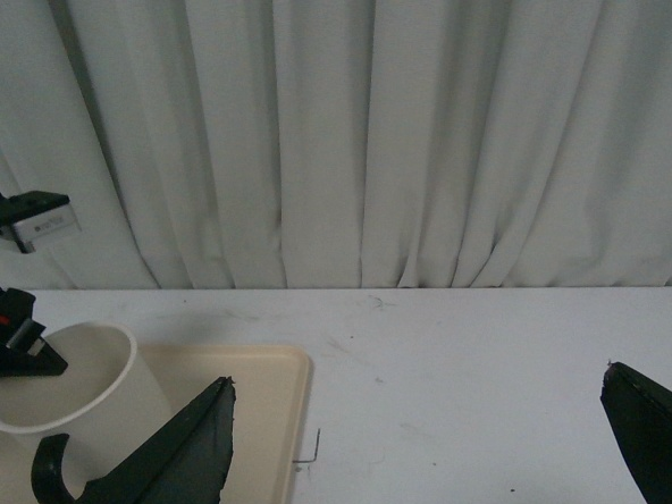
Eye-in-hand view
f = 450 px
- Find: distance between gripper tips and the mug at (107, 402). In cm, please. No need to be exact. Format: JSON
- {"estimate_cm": 26}
